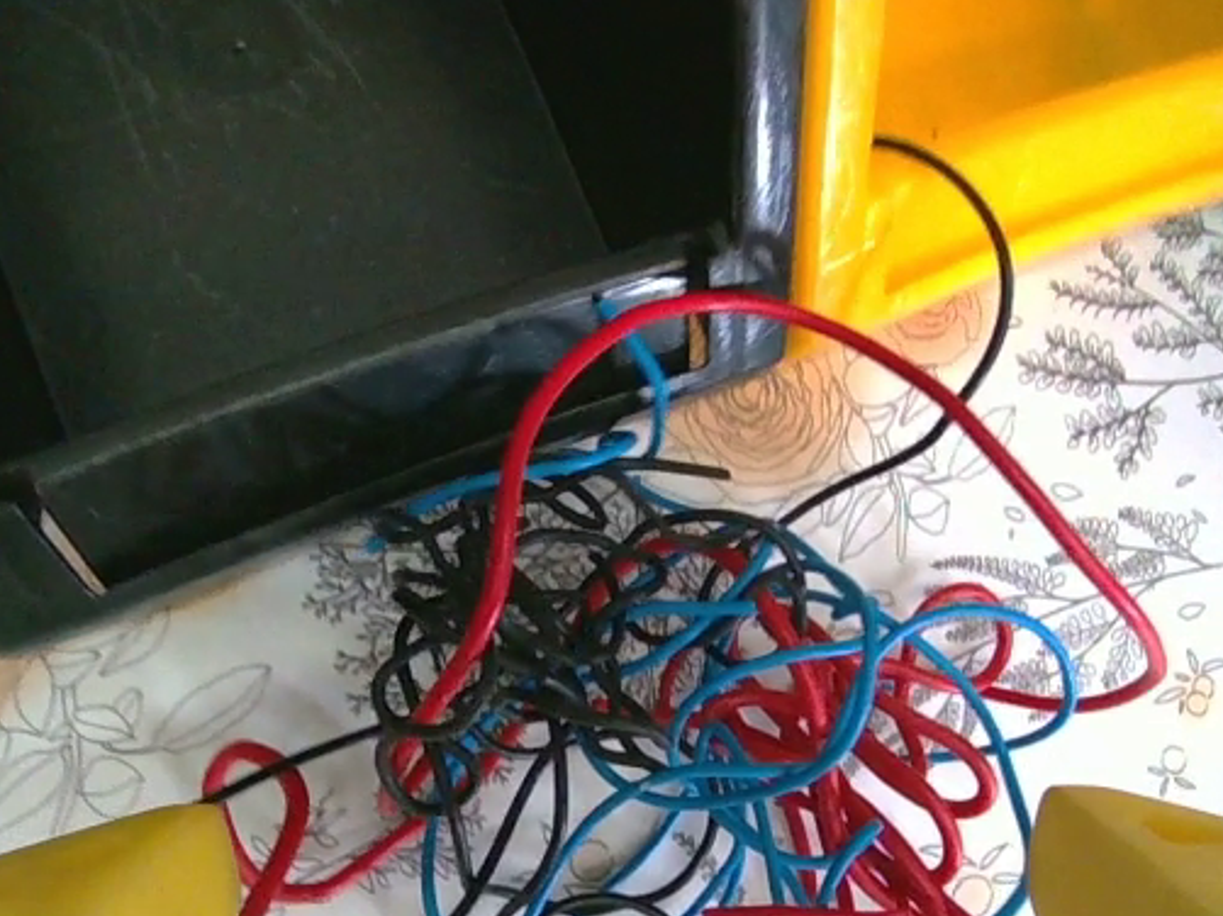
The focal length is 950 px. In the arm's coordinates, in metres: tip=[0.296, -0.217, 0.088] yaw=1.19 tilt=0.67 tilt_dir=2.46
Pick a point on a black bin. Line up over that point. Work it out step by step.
Black bin: pixel (264, 181)
Going straight down, the gripper lands at: (533, 774)
Offset right in the picture ≈ -0.048 m
Offset up in the picture ≈ 0.102 m
Picture right, in the arm's axes = (cos(yaw), sin(yaw)) = (cos(1.19), sin(1.19)) = (0.372, 0.928)
Picture up, in the arm's axes = (-sin(yaw), cos(yaw)) = (-0.928, 0.372)
Move = offset right × picture right + offset up × picture up = -0.048 × (0.372, 0.928) + 0.102 × (-0.928, 0.372) = (-0.113, -0.007) m
New position = tip + move = (0.296, -0.217) + (-0.113, -0.007) = (0.183, -0.224) m
Length of the move = √((-0.113)² + (-0.007)²) = 0.113 m
Lined up already (within 0.02 m)? 0.113 ≥ 0.02, so no
